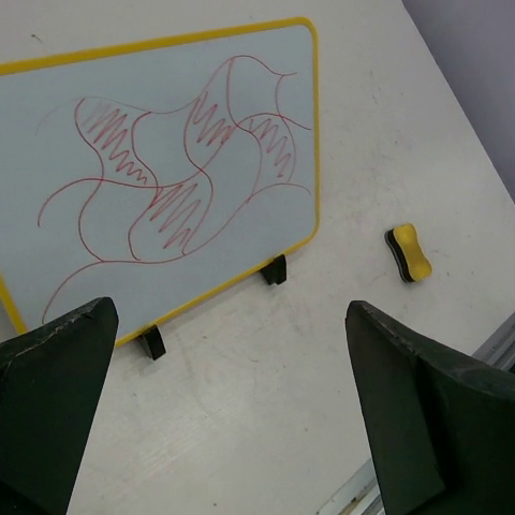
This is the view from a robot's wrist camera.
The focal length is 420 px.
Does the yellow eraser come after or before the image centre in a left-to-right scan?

After

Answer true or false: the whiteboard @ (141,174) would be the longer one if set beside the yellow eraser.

True

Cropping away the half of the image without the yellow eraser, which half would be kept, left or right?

Right

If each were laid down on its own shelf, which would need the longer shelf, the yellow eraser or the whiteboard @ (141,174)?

The whiteboard

